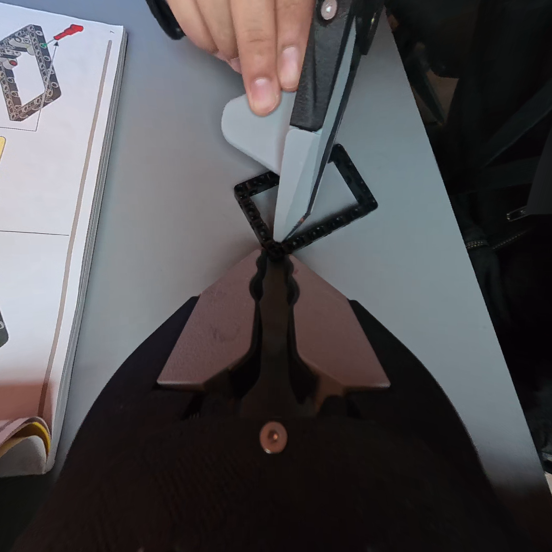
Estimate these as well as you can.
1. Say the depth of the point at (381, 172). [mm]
The z-distance from the camera to the point at (381, 172) is 180mm.
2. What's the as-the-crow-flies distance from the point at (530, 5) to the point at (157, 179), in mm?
Straight-line distance, the point at (530, 5) to the point at (157, 179): 263mm.
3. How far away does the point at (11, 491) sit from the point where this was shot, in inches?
The point at (11, 491) sits 4.3in from the camera.
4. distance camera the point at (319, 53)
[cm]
The camera is separated from the point at (319, 53) by 8.7cm.
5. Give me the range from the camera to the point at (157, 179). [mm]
The point at (157, 179) is at a depth of 150mm.
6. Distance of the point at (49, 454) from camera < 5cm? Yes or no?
No
